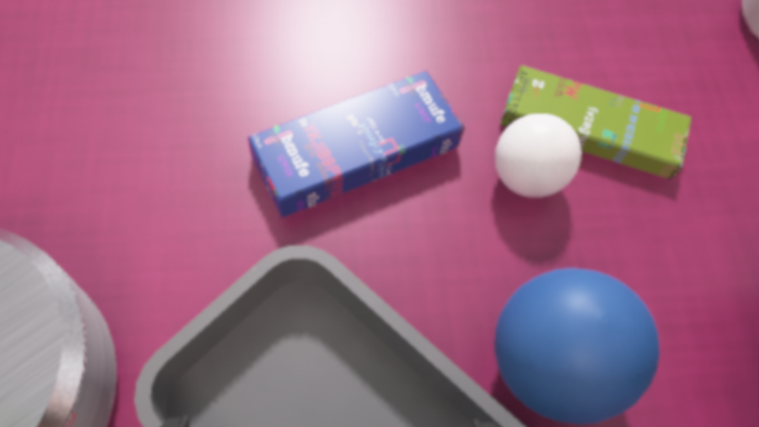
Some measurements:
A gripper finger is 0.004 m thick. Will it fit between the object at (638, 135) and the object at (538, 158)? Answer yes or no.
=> yes
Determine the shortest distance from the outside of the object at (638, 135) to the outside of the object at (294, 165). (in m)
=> 0.019 m
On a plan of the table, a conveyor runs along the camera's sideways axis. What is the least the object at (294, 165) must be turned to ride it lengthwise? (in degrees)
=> 27°
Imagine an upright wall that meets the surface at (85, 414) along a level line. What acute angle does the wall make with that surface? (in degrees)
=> 0°
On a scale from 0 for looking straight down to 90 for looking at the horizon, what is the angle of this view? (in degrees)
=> 30°
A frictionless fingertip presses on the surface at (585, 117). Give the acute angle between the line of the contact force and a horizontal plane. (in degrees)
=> 90°
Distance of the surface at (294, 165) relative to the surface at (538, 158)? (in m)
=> 0.078 m
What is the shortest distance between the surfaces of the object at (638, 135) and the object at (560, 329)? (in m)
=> 0.062 m
